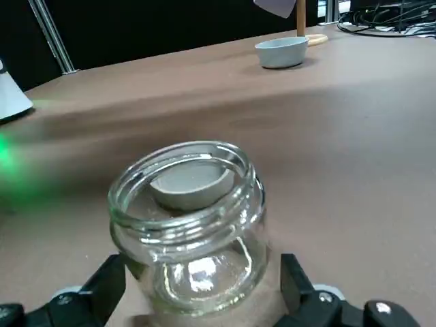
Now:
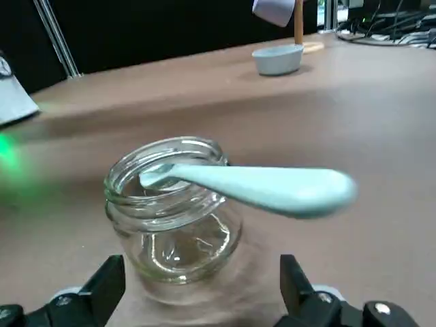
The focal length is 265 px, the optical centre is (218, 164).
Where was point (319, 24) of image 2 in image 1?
[319, 16]
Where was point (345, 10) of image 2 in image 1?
[347, 2]
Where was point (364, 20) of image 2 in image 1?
[366, 11]
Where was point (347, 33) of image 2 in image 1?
[350, 24]
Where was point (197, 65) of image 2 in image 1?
[196, 60]
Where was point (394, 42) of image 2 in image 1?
[399, 33]
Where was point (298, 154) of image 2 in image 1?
[311, 152]
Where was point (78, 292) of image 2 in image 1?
on the gripper
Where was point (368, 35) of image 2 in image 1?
[371, 26]
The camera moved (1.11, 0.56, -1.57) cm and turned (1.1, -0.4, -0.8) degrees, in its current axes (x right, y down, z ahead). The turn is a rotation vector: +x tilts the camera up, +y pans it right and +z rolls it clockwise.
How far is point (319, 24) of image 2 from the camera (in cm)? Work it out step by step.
In image 1: (319, 16)
Lens distortion: small
With the camera's turn undone = (319, 16) rotated by (-1.1, 0.4, 0.8) degrees = (322, 24)
Disparity in x = 322 - 319 = 3 px, too small to triangulate
Depth by eye ≈ 109.5 cm
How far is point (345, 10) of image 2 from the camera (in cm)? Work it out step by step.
In image 1: (347, 2)
Lens distortion: small
With the camera's turn undone = (347, 2) rotated by (-1.1, 0.4, 0.8) degrees = (350, 10)
Disparity in x = 350 - 345 = 5 px, too small to triangulate
Depth by eye ≈ 101.2 cm
